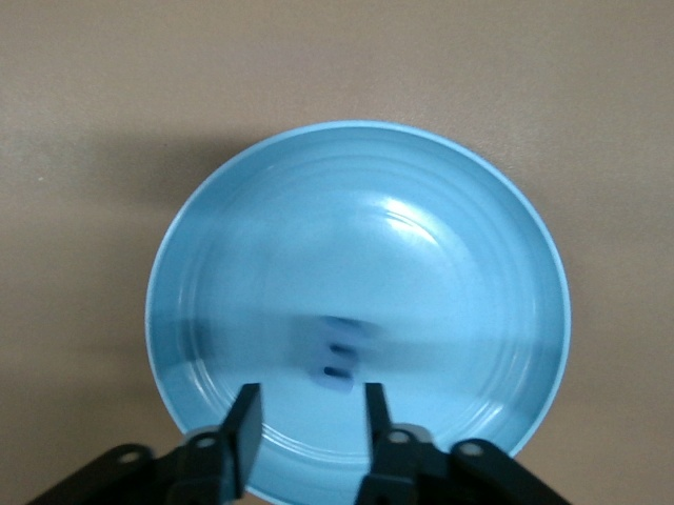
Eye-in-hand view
- forward end effector travel left to the blurred blue letter at column 337, row 359: 4.2 cm
- the blurred blue letter at column 337, row 359 lateral side relative to the gripper: right
